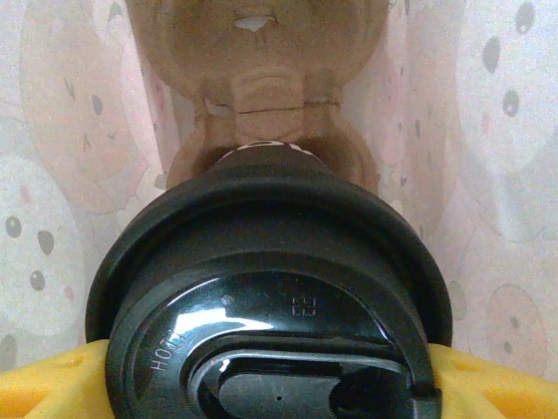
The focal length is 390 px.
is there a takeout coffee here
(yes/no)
yes

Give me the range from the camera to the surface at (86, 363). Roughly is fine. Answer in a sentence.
Along the camera's viewing axis, the surface at (86, 363) is 77 millimetres out.

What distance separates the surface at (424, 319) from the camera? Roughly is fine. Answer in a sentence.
The surface at (424, 319) has a depth from the camera of 94 millimetres.

